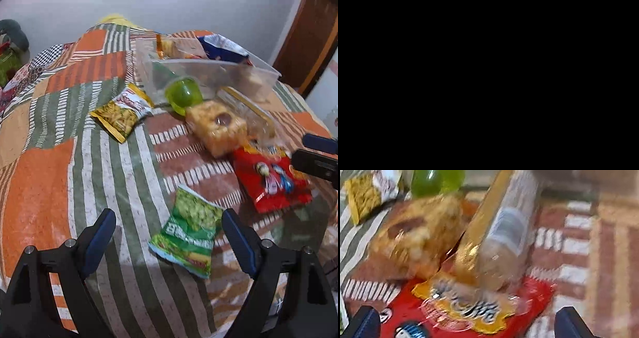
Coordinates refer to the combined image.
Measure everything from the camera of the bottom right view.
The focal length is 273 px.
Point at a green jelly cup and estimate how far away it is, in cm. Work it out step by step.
Pixel: (437, 173)
Edges: (411, 177), (464, 170)
Size in the image = sqrt((464 - 411)^2 + (177 - 170)^2) = 53 px
Actual size ≈ 4.7 cm
Depth = focal length * actual size / size in the image = 273 * 4.7 / 53 = 24.2 cm
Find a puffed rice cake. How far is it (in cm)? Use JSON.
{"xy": [416, 232], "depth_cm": 17.2}
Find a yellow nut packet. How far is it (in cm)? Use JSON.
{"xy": [369, 190], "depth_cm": 27.5}
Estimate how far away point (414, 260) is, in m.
0.165
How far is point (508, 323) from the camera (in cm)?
14.2
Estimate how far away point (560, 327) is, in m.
0.104
